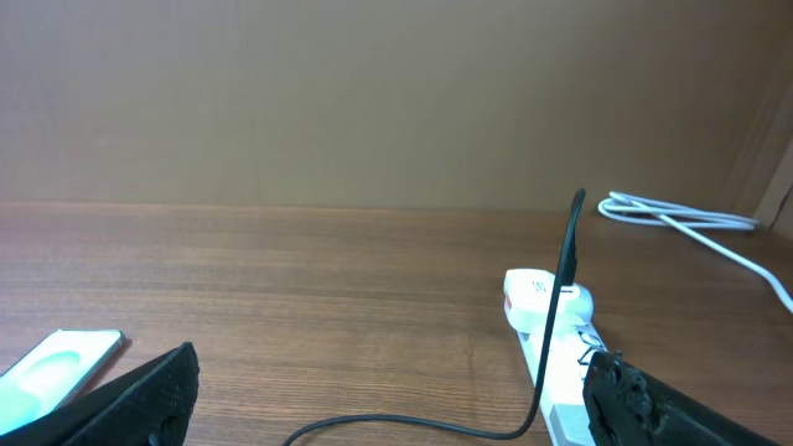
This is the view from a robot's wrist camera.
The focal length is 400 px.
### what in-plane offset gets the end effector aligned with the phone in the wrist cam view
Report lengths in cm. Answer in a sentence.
The end effector points straight at the phone after shifting 27.3 cm left and 17.1 cm down.

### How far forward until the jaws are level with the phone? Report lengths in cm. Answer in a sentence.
In the gripper's forward direction, the gap from the tips to the phone measures 15.6 cm.

